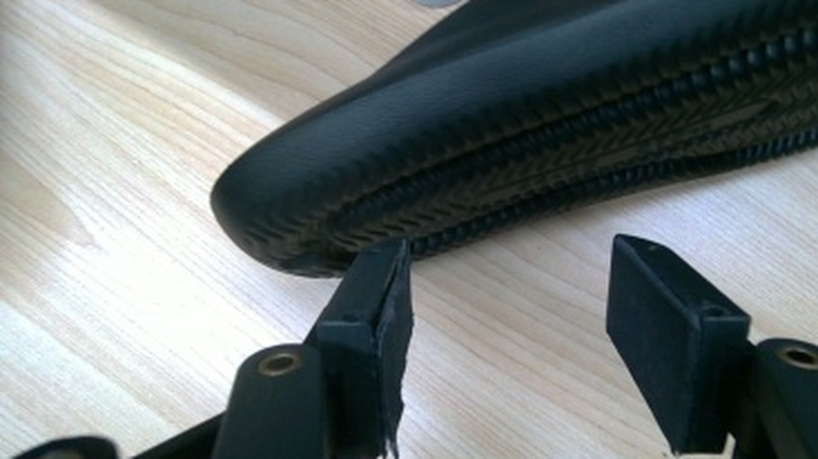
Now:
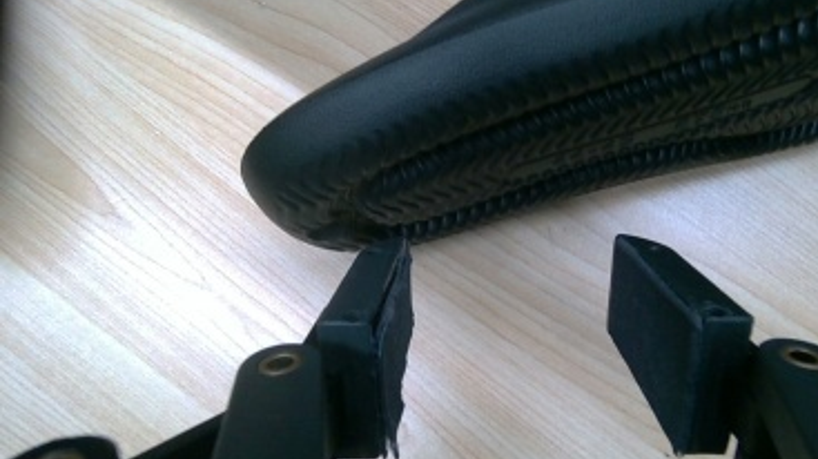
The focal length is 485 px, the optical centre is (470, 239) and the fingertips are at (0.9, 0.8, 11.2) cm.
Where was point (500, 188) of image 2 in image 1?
[468, 214]
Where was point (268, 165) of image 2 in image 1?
[235, 202]
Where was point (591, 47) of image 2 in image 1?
[564, 76]
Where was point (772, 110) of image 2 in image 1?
[733, 131]
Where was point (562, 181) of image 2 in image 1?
[531, 205]
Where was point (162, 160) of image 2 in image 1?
[140, 189]
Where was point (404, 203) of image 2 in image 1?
[373, 233]
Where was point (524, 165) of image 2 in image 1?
[490, 193]
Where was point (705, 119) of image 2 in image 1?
[667, 142]
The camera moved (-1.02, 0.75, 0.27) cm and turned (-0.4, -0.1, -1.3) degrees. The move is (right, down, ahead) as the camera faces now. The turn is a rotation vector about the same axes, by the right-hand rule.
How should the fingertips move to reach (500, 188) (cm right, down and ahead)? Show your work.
Same point in image 1: (468, 214)
Lens distortion: small
Without the rotation = (468, 214) rotated by (0.4, 0.1, 1.3) degrees = (469, 211)
Disparity in x = 469 - 500 = -31 px
Pixels from centre = 469 - 470 = -1 px
Depth = (focal length * move right - pixels from centre * move ahead) / disparity = (485 * (-1.02) - (-1) * 0.27) / (-31) = (-494.7 - (-0.27)) / (-31) = -494.43 / (-31) = 15.9 cm
Right of the camera = (x - centre x) * depth / focal length = (500 - 470) * 15.9 / 485 = 1.0 cm
Down from the camera = (y - centre y) * depth / focal length = (188 - 239) * 15.9 / 485 = -1.7 cm
Offset = (right, down, depth) - fingertips = (1.0, -1.7, 15.9) - (0.9, 0.8, 11.2) = (0.1, -2.5, 4.7) cm
Between the fingers? no
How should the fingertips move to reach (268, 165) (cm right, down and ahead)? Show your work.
Same point in image 1: (235, 202)
Lens distortion: small
Without the rotation = (235, 202) rotated by (0.4, 0.1, 1.3) degrees = (237, 193)
Disparity in x = 237 - 268 = -31 px
Pixels from centre = 237 - 470 = -233 px
Depth = (focal length * move right - pixels from centre * move ahead) / disparity = (485 * (-1.02) - (-233) * 0.27) / (-31) = (-494.7 - (-62.91)) / (-31) = -431.79 / (-31) = 13.9 cm
Right of the camera = (x - centre x) * depth / focal length = (268 - 470) * 13.9 / 485 = -5.8 cm
Down from the camera = (y - centre y) * depth / focal length = (165 - 239) * 13.9 / 485 = -2.1 cm
Offset = (right, down, depth) - fingertips = (-5.8, -2.1, 13.9) - (0.9, 0.8, 11.2) = (-6.7, -2.9, 2.7) cm
Between the fingers? no
